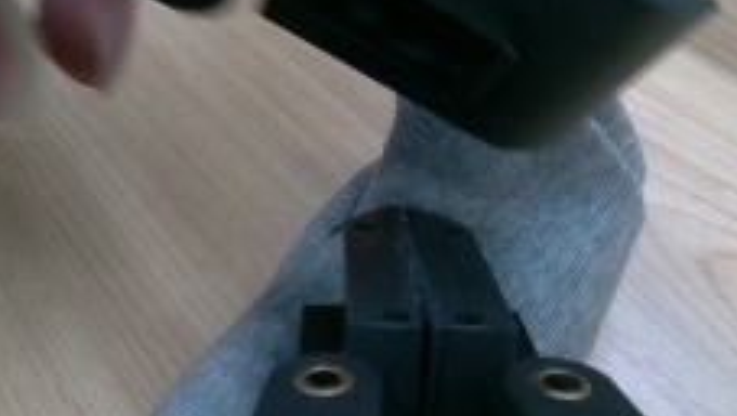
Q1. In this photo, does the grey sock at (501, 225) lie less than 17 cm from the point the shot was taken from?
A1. yes

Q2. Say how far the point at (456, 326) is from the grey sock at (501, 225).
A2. 4.1 cm

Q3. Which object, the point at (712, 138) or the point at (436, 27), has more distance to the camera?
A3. the point at (712, 138)

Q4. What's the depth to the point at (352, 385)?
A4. 6.8 cm

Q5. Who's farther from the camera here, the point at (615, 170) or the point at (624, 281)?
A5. the point at (624, 281)

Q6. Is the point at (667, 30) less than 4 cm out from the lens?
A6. no

